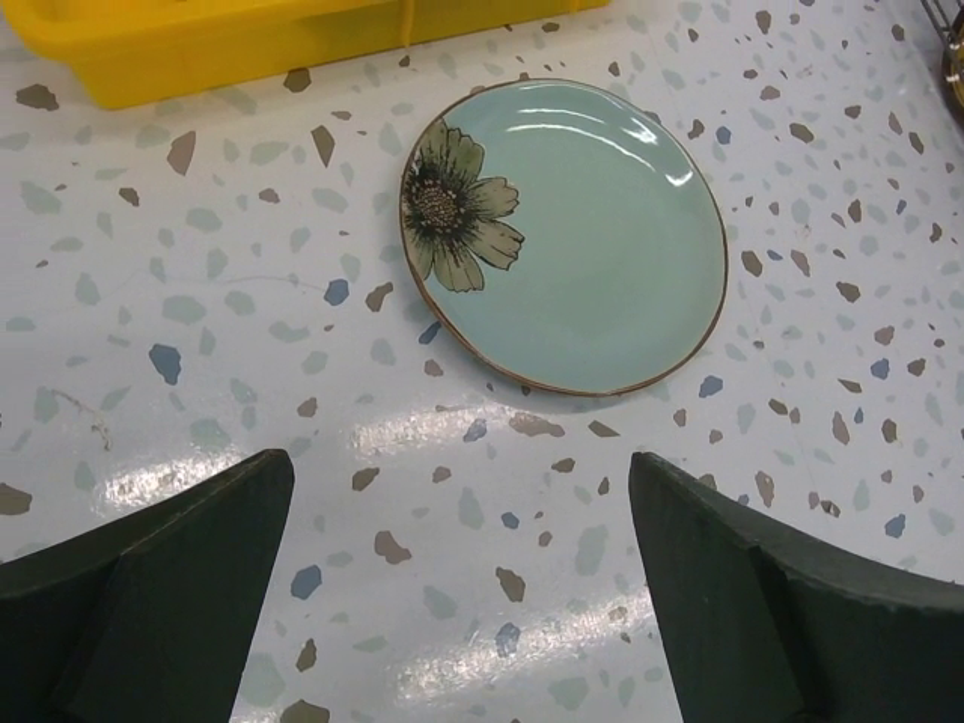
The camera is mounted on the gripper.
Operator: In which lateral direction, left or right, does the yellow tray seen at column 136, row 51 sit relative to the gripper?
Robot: Left.
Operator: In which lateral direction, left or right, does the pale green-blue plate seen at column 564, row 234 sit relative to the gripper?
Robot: Right.
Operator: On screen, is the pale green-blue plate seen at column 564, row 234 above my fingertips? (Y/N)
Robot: Y.
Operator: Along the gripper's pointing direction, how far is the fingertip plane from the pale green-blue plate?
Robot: ~215 mm.
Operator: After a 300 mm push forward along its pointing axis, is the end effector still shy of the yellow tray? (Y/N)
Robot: N.
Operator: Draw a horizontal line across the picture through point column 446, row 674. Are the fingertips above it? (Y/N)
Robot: Y.
